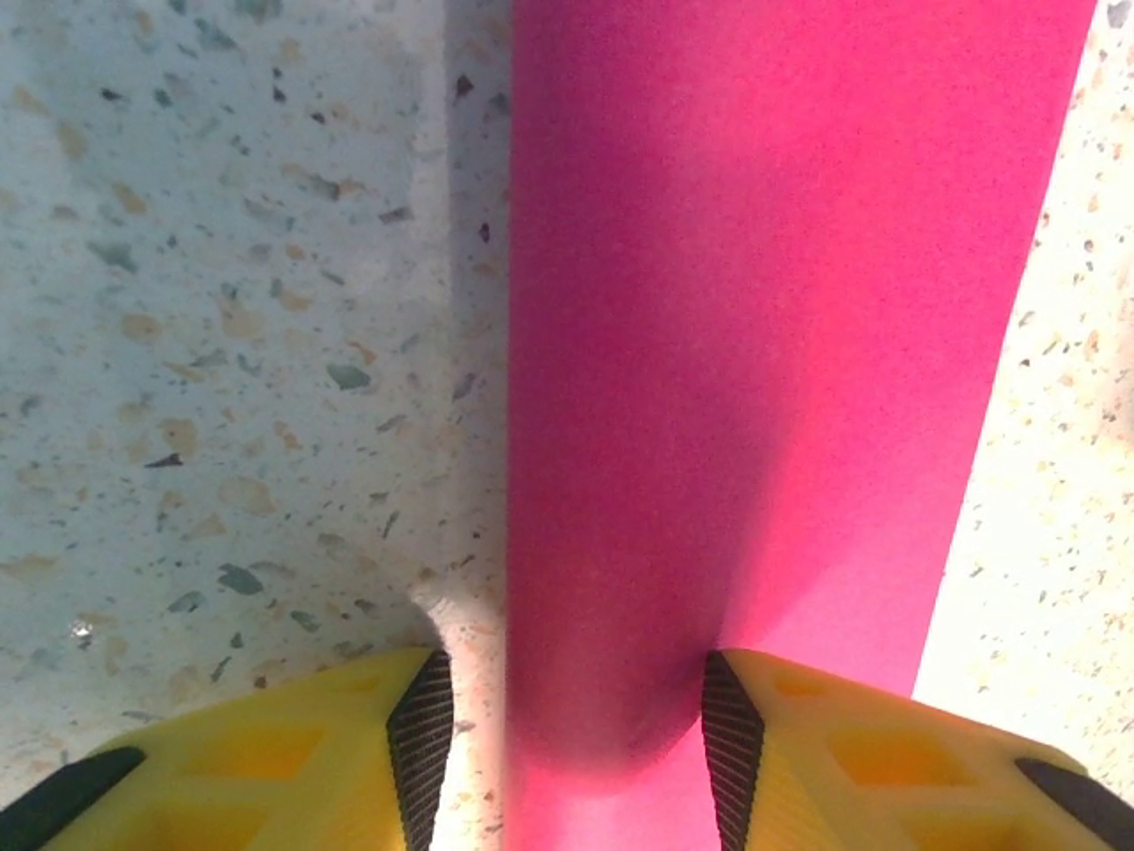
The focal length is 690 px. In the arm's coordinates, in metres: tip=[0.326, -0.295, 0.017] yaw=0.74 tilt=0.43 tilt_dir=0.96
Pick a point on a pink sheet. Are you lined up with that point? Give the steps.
Pink sheet: pixel (776, 199)
Going straight down, the gripper lands at: (576, 678)
Offset right in the image ≈ 0.026 m
Offset up in the image ≈ 0.061 m
Image right, in the arm's axes = (cos(yaw), sin(yaw)) = (cos(0.74), sin(0.74)) = (0.738, 0.674)
Image up, in the arm's axes = (-sin(yaw), cos(yaw)) = (-0.674, 0.738)
Move = offset right × image right + offset up × image up = 0.026 × (0.738, 0.674) + 0.061 × (-0.674, 0.738) = (-0.022, 0.063) m
Goal = tip + move = (0.326, -0.295) + (-0.022, 0.063) = (0.304, -0.232) m
Length of the move = √((-0.022)² + 0.063²) = 0.067 m
Lined up (within 0.02 m)? 0.067 ≥ 0.02, so no
